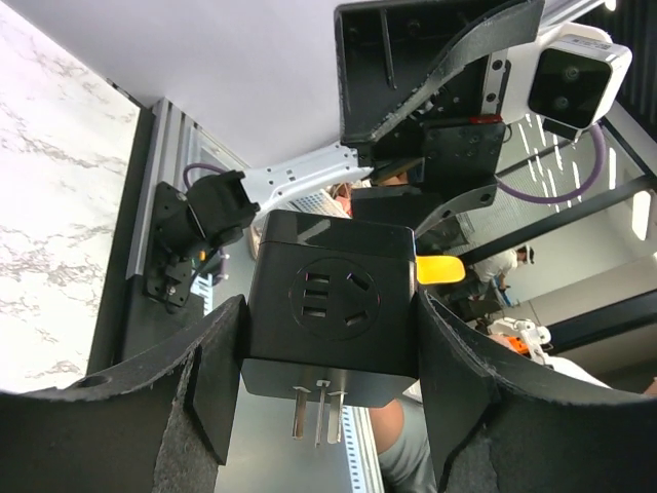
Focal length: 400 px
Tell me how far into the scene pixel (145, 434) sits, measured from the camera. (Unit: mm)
65 millimeters

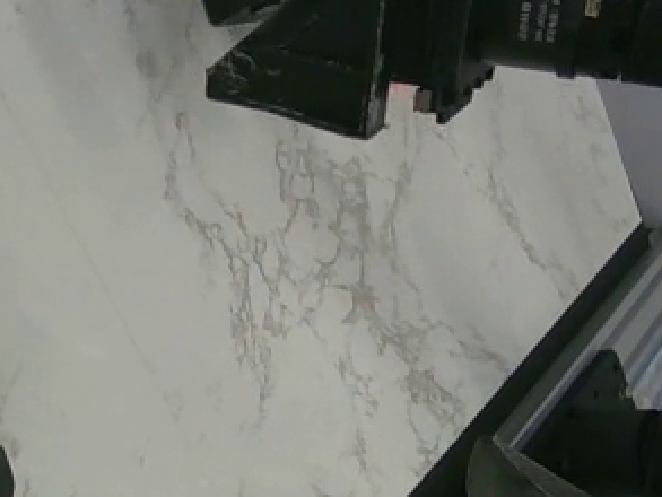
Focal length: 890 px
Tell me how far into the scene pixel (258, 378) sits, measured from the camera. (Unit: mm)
447 millimeters

